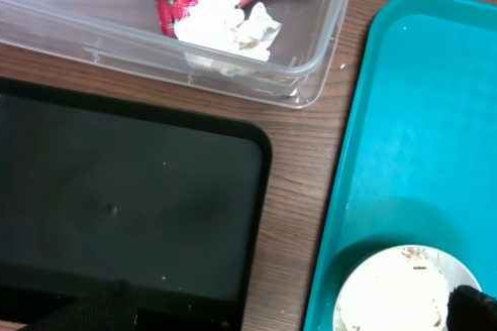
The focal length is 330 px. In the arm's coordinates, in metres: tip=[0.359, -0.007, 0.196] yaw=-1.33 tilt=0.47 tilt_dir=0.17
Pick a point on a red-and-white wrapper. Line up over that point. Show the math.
Red-and-white wrapper: pixel (176, 15)
Going straight down, the gripper lands at: (284, 222)
Offset right in the image ≈ -0.090 m
Offset up in the image ≈ 0.170 m
Image right, in the arm's axes = (cos(yaw), sin(yaw)) = (cos(-1.33), sin(-1.33)) = (0.238, -0.971)
Image up, in the arm's axes = (-sin(yaw), cos(yaw)) = (0.971, 0.238)
Move = offset right * image right + offset up * image up = -0.090 * (0.238, -0.971) + 0.170 * (0.971, 0.238) = (0.144, 0.128) m
Goal = tip + move = (0.359, -0.007) + (0.144, 0.128) = (0.503, 0.121) m
Distance to move = sqrt(0.144^2 + 0.128^2) = 0.193 m
Lined up before the move (within 0.02 m)? 0.193 >= 0.02, so no
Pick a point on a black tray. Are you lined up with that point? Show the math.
Black tray: pixel (110, 202)
Going straight down, the gripper lands at: (284, 222)
Offset right in the image ≈ -0.157 m
Offset up in the image ≈ 0.017 m
Image right, in the arm's axes = (cos(yaw), sin(yaw)) = (cos(-1.33), sin(-1.33)) = (0.238, -0.971)
Image up, in the arm's axes = (-sin(yaw), cos(yaw)) = (0.971, 0.238)
Move = offset right * image right + offset up * image up = -0.157 * (0.238, -0.971) + 0.017 * (0.971, 0.238) = (-0.021, 0.156) m
Goal = tip + move = (0.359, -0.007) + (-0.021, 0.156) = (0.338, 0.149) m
Distance to move = sqrt((-0.021)^2 + 0.156^2) = 0.157 m
Lined up (within 0.02 m)? 0.157 >= 0.02, so no
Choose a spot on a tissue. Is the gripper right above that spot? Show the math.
Tissue: pixel (237, 24)
Going straight down, the gripper lands at: (284, 222)
Offset right in the image ≈ -0.039 m
Offset up in the image ≈ 0.162 m
Image right, in the arm's axes = (cos(yaw), sin(yaw)) = (cos(-1.33), sin(-1.33)) = (0.238, -0.971)
Image up, in the arm's axes = (-sin(yaw), cos(yaw)) = (0.971, 0.238)
Move = offset right * image right + offset up * image up = -0.039 * (0.238, -0.971) + 0.162 * (0.971, 0.238) = (0.148, 0.076) m
Goal = tip + move = (0.359, -0.007) + (0.148, 0.076) = (0.507, 0.069) m
Distance to move = sqrt(0.148^2 + 0.076^2) = 0.166 m
Lined up (within 0.02 m)? 0.166 >= 0.02, so no
